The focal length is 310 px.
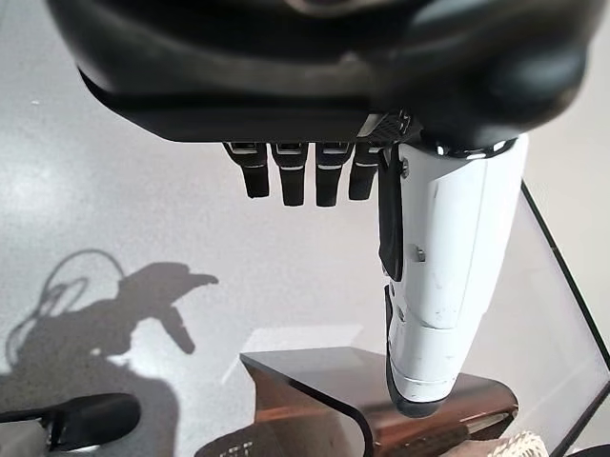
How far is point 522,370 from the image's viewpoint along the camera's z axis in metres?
1.12

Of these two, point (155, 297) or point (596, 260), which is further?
point (596, 260)

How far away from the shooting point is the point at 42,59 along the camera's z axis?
59.6 centimetres

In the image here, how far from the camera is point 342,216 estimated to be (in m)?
0.88

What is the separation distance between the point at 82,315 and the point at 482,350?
3.658 ft

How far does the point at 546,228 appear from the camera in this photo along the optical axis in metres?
1.63

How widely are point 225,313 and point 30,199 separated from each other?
37.8 centimetres

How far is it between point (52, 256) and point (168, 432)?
1.107 feet

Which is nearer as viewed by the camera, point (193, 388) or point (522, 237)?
point (193, 388)

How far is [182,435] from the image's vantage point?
500 millimetres

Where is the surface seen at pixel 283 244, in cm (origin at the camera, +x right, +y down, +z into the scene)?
(-7.2, 4.8, 74.0)

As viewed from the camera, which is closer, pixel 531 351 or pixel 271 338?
pixel 271 338

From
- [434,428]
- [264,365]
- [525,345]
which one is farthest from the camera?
[525,345]

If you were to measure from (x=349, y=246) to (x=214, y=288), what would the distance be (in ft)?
1.26

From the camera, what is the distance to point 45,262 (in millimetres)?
490

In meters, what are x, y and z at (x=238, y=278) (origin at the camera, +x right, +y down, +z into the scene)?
(-0.157, 0.114, 0.649)

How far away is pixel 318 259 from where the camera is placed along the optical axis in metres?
0.78

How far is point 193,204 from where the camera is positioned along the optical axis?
65.5 cm

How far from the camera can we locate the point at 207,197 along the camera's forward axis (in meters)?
0.68

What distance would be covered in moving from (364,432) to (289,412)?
0.38 meters

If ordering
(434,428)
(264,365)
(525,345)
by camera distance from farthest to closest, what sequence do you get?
(525,345), (264,365), (434,428)

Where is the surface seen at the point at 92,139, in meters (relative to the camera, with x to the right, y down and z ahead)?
(-0.424, -0.164, 0.595)

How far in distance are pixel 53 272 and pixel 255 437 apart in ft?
1.44
